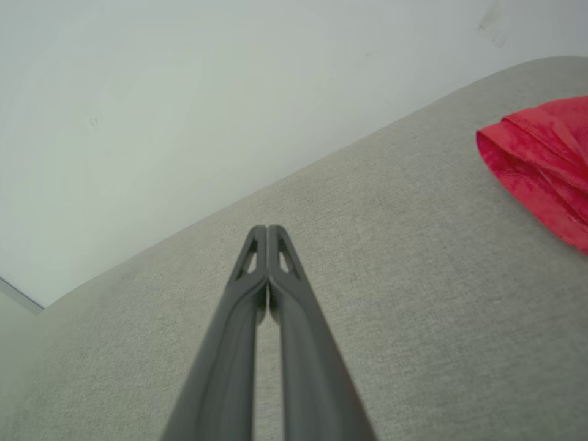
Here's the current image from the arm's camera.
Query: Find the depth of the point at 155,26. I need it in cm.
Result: 51.5cm.
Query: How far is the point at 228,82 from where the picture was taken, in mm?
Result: 573mm.
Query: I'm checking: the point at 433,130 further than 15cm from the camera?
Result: Yes.
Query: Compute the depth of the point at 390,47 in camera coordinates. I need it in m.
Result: 0.553m.
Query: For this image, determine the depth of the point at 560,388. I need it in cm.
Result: 14.7cm.
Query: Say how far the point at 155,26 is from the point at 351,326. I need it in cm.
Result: 60.2cm.
